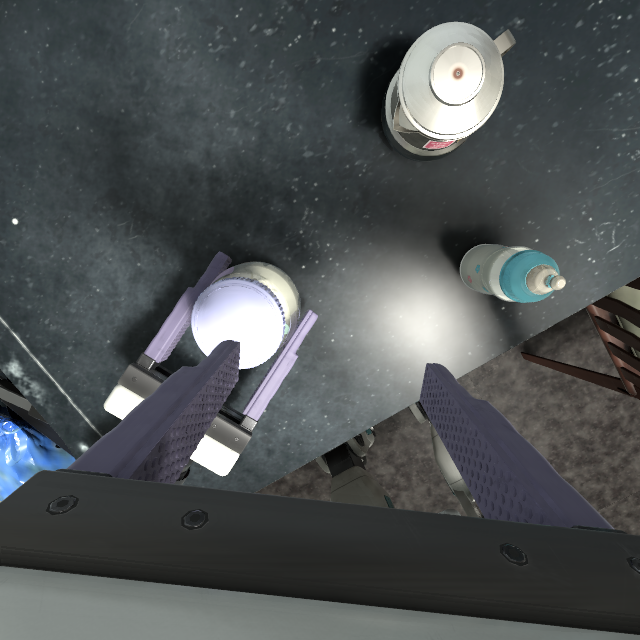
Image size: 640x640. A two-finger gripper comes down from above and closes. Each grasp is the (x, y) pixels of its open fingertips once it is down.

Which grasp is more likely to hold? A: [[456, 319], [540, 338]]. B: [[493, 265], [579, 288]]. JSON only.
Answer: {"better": "B", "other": "misses"}

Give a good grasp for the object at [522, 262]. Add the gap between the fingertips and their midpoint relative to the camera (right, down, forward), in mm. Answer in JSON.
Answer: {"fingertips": [[522, 311], [544, 243]], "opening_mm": 55, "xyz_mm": [171, -33, 285]}

